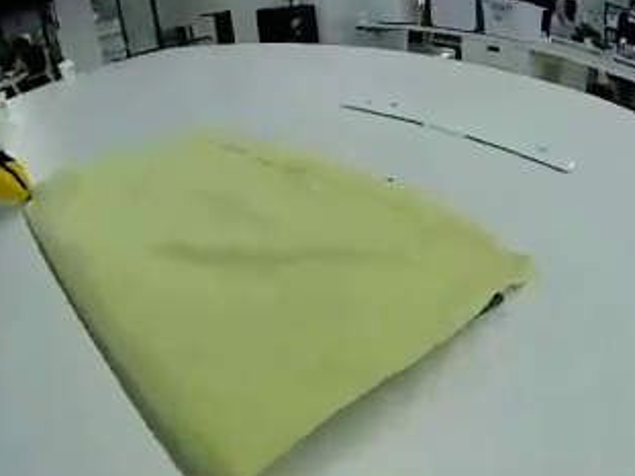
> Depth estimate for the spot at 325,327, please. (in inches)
7.4 in
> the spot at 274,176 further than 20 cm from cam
yes
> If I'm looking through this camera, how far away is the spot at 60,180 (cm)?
38.2 cm
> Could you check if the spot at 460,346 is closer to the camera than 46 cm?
yes
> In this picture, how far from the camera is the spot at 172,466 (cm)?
13.0 cm
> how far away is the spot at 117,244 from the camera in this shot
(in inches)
10.3 in
